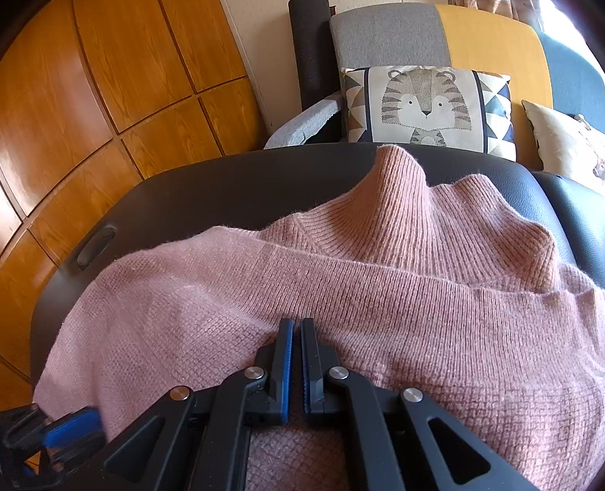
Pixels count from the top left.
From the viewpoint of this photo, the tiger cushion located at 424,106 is 483 millimeters away.
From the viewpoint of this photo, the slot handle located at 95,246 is 341 millimeters away.
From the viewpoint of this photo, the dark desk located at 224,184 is 314 millimeters away.
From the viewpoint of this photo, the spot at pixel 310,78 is 720 millimeters away.
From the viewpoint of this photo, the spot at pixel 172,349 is 105 millimeters away.
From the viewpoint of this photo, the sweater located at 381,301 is 111 millimeters away.
